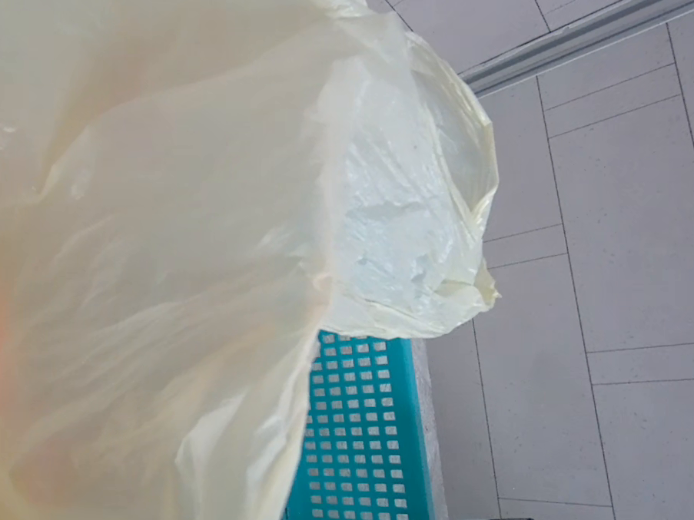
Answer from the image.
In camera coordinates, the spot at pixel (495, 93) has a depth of 92 cm.
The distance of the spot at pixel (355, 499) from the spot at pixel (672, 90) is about 68 cm.
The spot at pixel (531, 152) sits 89 cm from the camera.
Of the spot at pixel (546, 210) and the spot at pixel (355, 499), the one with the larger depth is the spot at pixel (546, 210).
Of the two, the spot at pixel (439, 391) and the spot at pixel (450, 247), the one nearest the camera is the spot at pixel (450, 247).
